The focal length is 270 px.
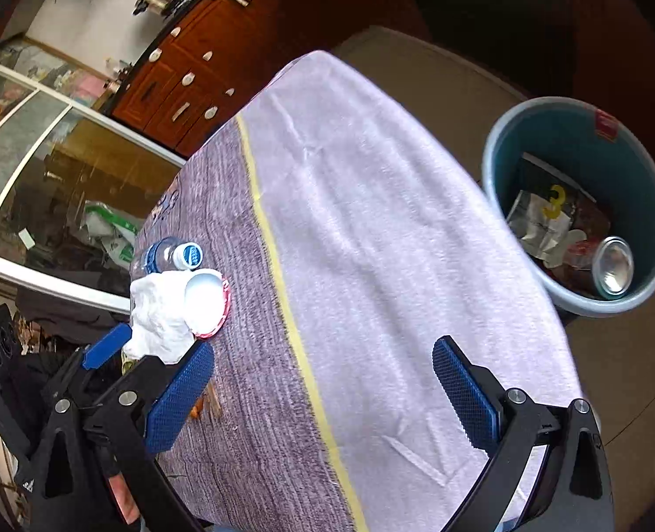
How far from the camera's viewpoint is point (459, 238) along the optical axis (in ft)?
0.526

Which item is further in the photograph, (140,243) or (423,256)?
(140,243)

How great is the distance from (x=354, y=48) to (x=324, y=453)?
150.5 centimetres

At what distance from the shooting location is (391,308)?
0.570 ft

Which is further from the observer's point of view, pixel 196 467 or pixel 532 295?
pixel 196 467

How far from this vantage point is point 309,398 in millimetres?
188

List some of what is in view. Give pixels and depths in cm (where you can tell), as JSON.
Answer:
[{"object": "glass door", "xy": [64, 180]}, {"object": "teal bin", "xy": [560, 136]}, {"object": "can", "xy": [612, 268]}, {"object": "packet", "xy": [546, 219], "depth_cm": 26.1}]

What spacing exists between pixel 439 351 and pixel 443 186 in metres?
0.123

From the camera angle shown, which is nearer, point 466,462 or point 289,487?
point 466,462

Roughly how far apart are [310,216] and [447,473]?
0.227m

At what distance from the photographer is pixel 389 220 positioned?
0.634 ft

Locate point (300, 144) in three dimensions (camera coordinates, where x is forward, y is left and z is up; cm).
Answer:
(27.5, 2.9, 13.3)

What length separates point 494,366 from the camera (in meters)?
0.128

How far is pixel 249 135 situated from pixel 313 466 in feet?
1.315

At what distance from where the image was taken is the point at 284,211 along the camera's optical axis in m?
0.256

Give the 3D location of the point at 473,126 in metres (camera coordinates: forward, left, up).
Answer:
(0.648, -0.441, 0.417)

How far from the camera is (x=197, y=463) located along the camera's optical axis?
9.34 inches

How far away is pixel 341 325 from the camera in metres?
0.191
